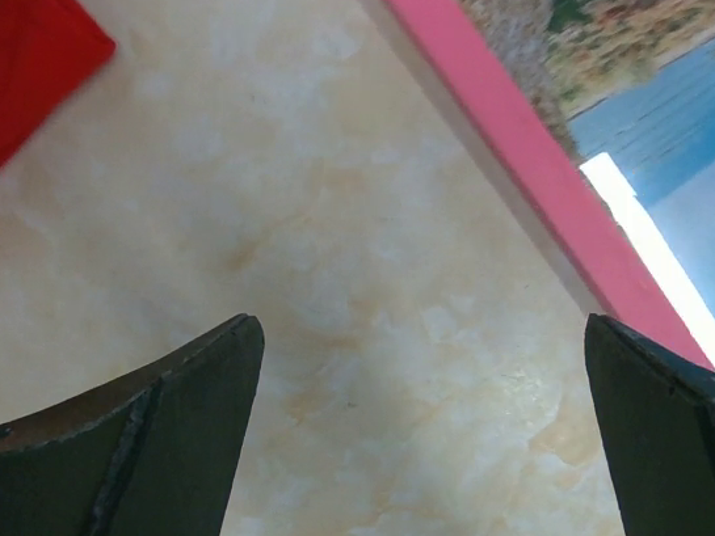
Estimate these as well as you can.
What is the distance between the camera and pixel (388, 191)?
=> 25.1 centimeters.
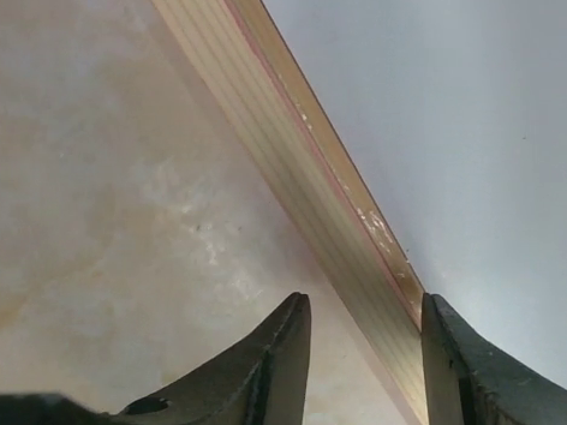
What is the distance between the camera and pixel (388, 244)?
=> 15.0 centimeters.
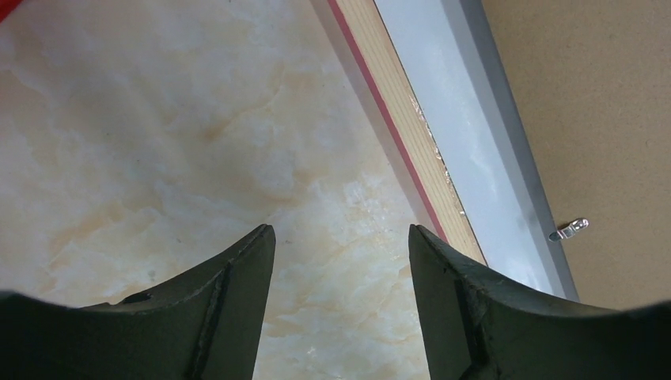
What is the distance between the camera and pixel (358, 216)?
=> 22.5 centimeters.
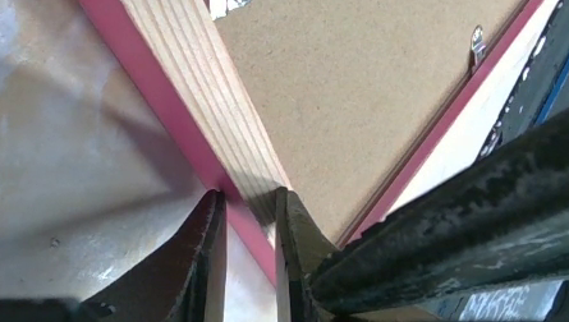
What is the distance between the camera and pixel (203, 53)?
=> 11.1 centimeters.
